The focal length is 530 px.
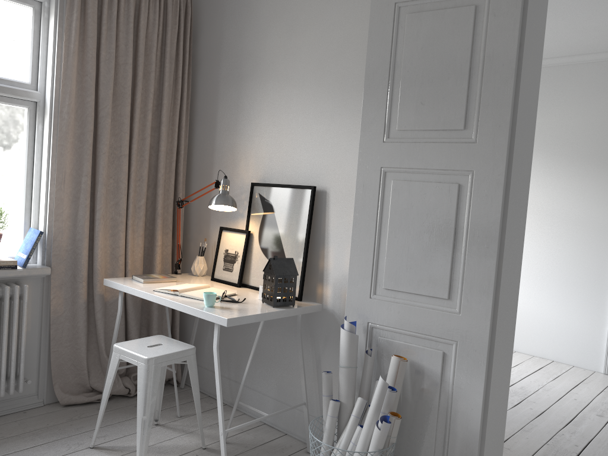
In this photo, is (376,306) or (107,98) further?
(107,98)

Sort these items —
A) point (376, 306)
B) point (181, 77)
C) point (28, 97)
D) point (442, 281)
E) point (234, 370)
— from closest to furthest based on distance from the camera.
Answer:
point (442, 281), point (376, 306), point (28, 97), point (234, 370), point (181, 77)

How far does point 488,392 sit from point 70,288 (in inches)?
91.4

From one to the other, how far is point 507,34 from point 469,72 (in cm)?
20

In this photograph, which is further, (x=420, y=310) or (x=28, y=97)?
(x=28, y=97)

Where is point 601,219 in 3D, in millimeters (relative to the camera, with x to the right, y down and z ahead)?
(2619, -54, 4631)

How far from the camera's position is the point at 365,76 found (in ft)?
8.02

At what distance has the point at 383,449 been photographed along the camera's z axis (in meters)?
2.10

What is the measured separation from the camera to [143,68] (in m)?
3.30

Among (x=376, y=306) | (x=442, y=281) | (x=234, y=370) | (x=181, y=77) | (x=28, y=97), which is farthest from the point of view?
(x=181, y=77)

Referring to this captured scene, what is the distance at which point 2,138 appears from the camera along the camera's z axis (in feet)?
9.56

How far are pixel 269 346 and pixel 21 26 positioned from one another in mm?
2278

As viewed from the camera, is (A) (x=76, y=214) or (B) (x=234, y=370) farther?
(B) (x=234, y=370)

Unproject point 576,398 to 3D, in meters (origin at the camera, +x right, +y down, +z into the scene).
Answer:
(2.03, 1.28, 3.91)

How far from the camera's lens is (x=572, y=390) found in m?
4.06

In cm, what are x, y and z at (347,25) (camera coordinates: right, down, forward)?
(22, -103, 272)

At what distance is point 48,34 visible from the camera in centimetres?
299

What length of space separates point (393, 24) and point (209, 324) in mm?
2140

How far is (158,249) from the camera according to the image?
335 cm

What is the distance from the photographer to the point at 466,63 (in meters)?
2.19

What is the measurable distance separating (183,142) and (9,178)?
105 cm

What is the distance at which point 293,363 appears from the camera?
2940mm

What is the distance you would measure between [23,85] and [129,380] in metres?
1.84
